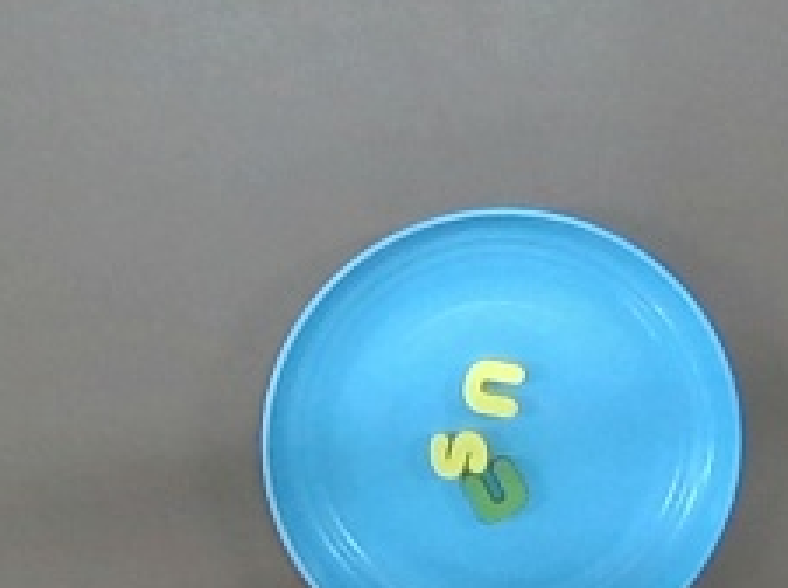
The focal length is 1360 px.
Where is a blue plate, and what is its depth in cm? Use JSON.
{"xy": [509, 551], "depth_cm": 58.3}
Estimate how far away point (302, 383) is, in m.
0.562
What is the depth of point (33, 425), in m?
0.580
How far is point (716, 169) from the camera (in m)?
0.561
